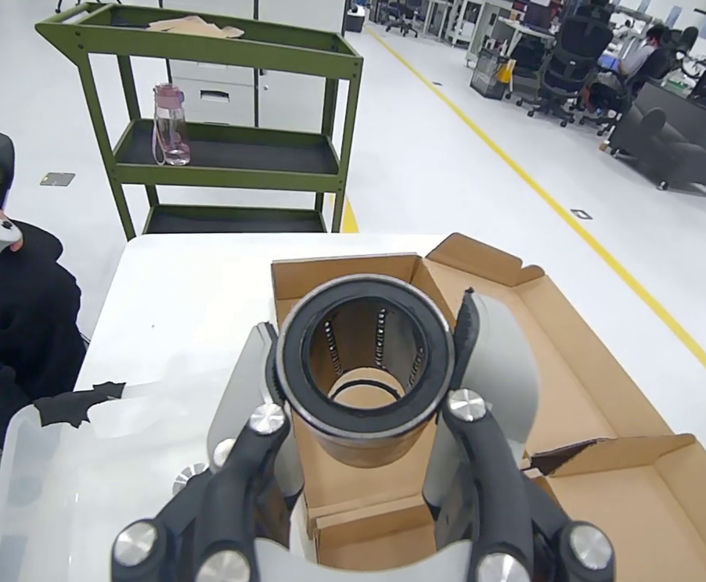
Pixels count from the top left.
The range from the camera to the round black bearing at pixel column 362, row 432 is 9.3 centimetres.
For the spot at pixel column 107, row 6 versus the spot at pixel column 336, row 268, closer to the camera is the spot at pixel column 336, row 268.
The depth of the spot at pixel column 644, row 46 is 255.8 centimetres.
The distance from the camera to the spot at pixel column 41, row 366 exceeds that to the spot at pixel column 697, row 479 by 30.6 centimetres.
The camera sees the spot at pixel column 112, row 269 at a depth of 136.4 centimetres.
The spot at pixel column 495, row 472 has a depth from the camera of 6.9 centimetres.
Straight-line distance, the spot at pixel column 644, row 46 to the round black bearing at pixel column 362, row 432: 373.3 centimetres.
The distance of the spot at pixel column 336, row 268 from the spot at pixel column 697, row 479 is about 50.5 centimetres.
